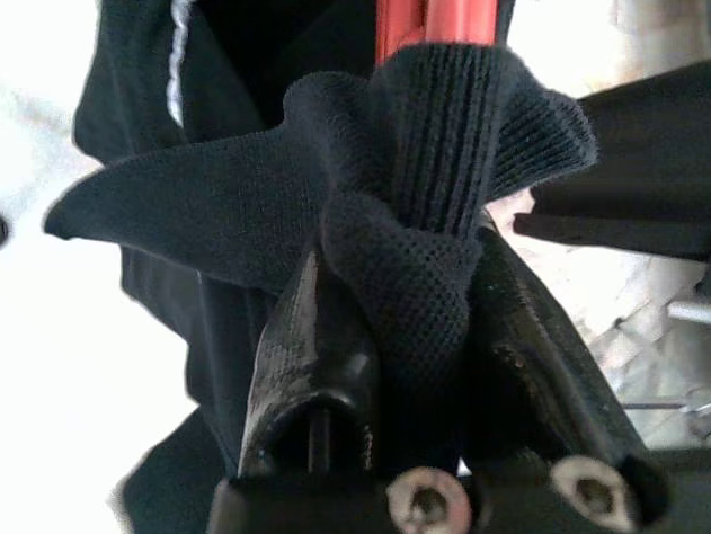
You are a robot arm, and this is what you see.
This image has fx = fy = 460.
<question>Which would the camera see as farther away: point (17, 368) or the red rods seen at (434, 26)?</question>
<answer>Point (17, 368)</answer>
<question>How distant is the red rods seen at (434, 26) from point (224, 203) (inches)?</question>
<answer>2.5in</answer>
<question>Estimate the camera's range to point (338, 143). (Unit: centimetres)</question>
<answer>7.4cm</answer>
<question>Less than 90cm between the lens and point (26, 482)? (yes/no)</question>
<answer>Yes</answer>
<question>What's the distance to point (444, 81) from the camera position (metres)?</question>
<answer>0.057m</answer>
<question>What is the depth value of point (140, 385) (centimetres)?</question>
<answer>71.1cm</answer>
